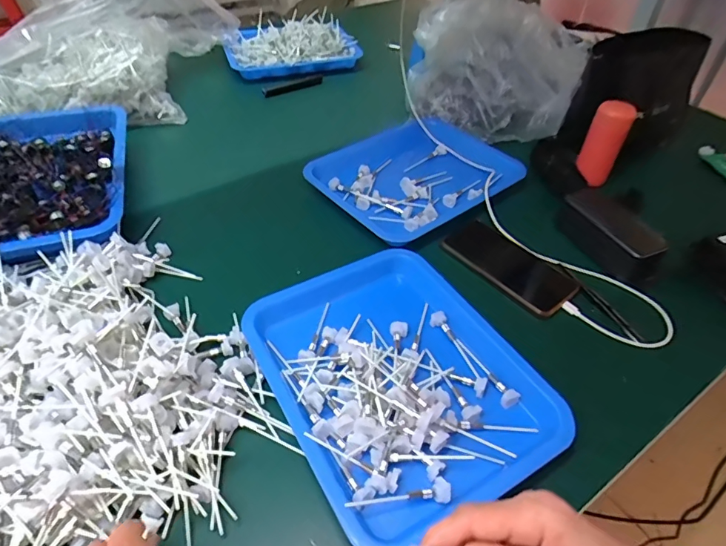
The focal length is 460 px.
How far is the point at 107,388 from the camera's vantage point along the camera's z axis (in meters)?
0.381

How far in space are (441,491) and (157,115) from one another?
30.97 inches

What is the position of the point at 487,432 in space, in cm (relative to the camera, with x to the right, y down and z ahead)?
(11.4, 14.6, 42.4)

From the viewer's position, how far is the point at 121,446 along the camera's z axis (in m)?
0.359

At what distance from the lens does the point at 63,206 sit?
1.871ft

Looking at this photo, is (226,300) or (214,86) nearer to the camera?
(226,300)

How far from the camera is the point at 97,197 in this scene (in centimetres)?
58.9

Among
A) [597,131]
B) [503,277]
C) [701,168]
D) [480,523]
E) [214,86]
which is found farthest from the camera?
[214,86]

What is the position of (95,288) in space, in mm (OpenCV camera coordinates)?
(-281, 17, 486)

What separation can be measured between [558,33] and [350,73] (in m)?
0.424

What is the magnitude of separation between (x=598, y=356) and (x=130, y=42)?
2.934 feet

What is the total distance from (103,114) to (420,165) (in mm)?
506

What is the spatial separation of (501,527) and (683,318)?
43.1 cm

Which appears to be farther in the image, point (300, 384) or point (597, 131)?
point (597, 131)

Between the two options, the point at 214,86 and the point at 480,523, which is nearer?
the point at 480,523

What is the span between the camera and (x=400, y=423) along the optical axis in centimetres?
40.1

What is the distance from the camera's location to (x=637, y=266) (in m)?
0.558

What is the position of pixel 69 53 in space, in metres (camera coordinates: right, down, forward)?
(-0.538, -0.401, 0.847)

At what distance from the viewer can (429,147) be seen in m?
0.788

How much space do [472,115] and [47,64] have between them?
0.765 meters

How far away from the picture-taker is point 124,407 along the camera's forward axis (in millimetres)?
371

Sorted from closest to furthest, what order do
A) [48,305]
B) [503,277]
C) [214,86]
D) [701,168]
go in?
[48,305]
[503,277]
[701,168]
[214,86]

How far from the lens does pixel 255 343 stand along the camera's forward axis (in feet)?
1.522
